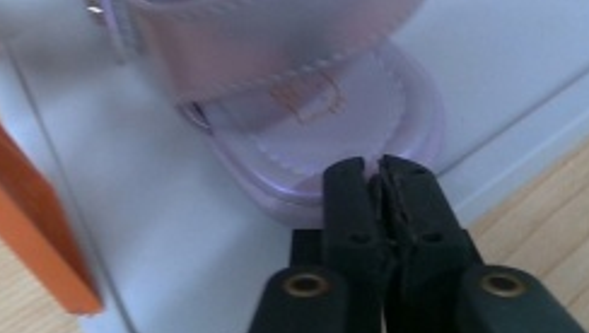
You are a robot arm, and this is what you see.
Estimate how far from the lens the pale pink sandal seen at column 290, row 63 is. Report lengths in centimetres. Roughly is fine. roughly 10 cm
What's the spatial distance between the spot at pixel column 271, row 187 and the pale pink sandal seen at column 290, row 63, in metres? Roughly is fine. roughly 0.02 m
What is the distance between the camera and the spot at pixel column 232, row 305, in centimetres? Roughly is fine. roughly 12 cm
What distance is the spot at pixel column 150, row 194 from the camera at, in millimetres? roughly 139 mm
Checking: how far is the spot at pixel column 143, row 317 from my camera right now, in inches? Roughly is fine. roughly 5 in
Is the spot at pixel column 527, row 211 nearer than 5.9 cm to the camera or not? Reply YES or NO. NO
